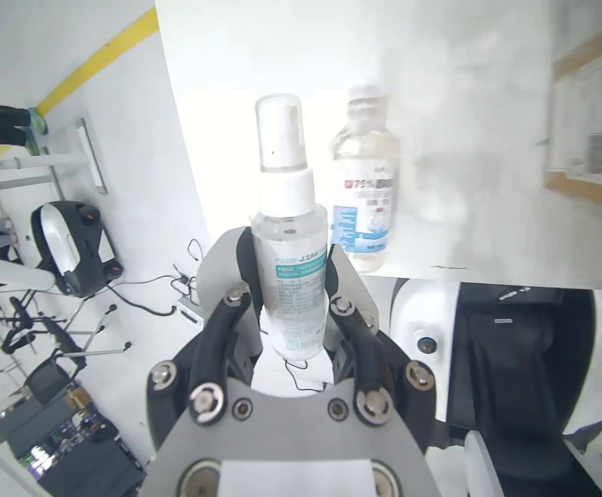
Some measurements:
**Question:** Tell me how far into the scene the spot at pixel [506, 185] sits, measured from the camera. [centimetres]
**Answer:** 21.0cm

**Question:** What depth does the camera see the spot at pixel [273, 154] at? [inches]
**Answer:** 3.6in

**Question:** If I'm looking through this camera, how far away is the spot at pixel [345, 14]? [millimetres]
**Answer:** 206mm

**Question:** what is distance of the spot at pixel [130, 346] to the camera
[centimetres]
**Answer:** 218.6cm

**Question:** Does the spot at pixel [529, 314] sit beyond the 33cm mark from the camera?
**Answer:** yes

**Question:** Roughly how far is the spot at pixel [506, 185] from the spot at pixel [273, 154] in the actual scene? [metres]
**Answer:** 0.251m

